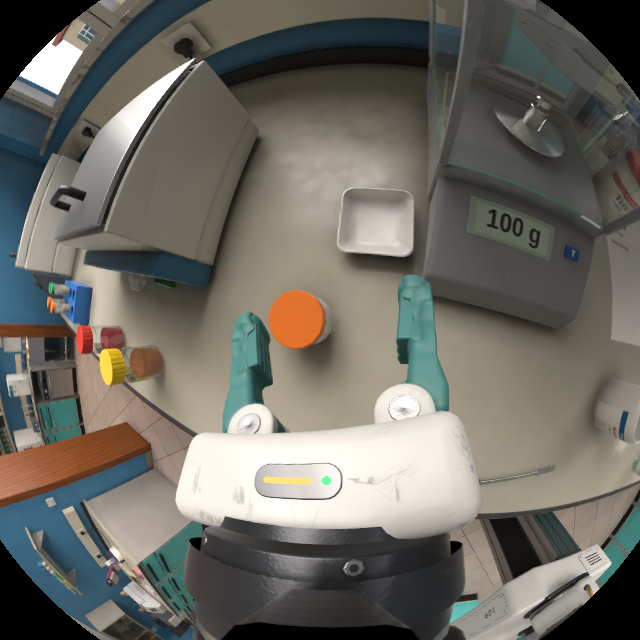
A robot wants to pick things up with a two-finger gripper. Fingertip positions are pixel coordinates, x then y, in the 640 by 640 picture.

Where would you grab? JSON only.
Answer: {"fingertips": [[303, 355], [308, 284]]}

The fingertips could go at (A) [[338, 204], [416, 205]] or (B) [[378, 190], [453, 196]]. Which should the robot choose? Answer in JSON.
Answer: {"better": "A", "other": "finger_hits_object"}

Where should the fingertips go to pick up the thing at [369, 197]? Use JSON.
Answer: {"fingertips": [[338, 223], [417, 228]]}

